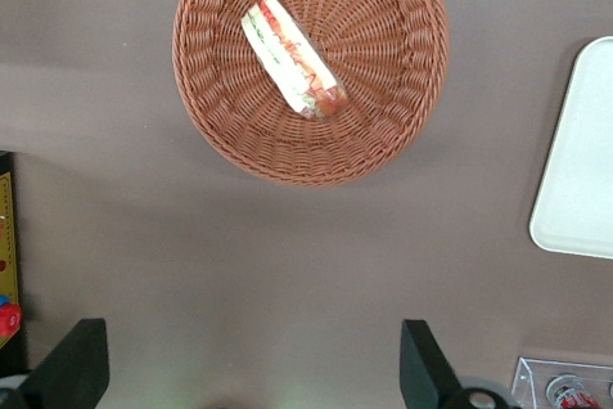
With respect to the gripper, is the sandwich at x=292, y=58 located on the left or on the right?
right
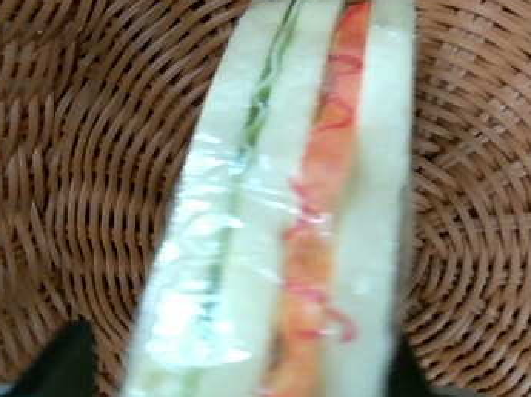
With respect to the gripper, is the sandwich at x=285, y=282 located on the left or on the right?
right
